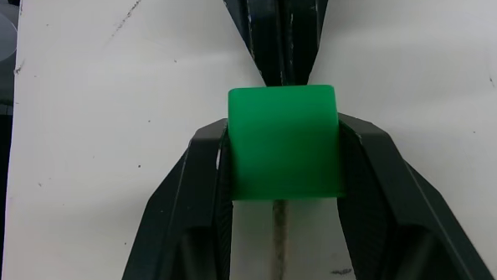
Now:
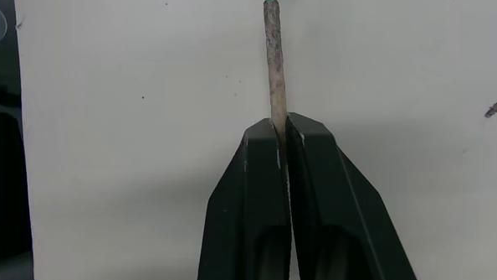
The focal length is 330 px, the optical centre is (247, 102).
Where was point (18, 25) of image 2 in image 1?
[17, 70]
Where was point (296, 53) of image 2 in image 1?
hidden
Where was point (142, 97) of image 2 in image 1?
[138, 166]
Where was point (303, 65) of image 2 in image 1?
hidden
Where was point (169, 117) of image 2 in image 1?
hidden
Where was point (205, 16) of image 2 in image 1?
[215, 80]
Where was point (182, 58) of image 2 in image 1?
[186, 126]
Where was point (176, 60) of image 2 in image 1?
[179, 128]
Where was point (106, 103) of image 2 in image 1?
[99, 169]
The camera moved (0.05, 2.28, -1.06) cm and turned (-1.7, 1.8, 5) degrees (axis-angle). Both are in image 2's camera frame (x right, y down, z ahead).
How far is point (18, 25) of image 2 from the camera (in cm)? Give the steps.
In image 1: (17, 70)
Lens distortion: small
Corrected for the turn = (17, 70) rotated by (1.7, -1.8, -5) degrees = (-2, 80)
Shift in y = 80 − 25 = 55 px
Pixels from centre = 80 − 102 = -22 px
Depth = (focal length × move down − pixels from centre × move ahead) / shift = (330 × 2.28 − (-22) × (-1.06)) / 55 = (752.4 − 23.32) / 55 = 729.08 / 55 = 13.3 cm
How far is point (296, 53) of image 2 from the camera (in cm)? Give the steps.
In image 1: hidden, so can't triangulate
Depth by eye ≈ 11.6 cm
